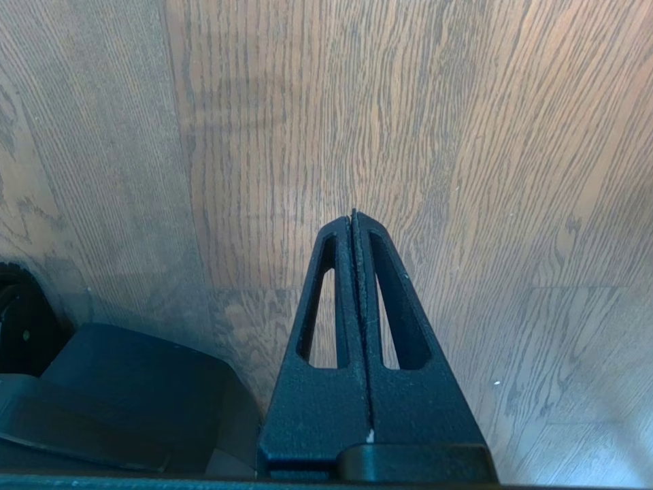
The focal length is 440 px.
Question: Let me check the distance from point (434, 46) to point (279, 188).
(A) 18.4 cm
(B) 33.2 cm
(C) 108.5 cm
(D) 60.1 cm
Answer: (A) 18.4 cm

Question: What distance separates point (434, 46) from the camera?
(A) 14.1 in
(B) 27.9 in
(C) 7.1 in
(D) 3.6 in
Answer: (A) 14.1 in

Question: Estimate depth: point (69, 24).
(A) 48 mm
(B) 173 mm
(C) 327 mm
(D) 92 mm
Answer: (C) 327 mm

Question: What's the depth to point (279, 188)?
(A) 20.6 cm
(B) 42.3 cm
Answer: (B) 42.3 cm

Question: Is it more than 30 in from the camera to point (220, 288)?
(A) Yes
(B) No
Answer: (B) No

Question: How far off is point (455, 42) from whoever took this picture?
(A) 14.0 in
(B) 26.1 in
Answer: (A) 14.0 in

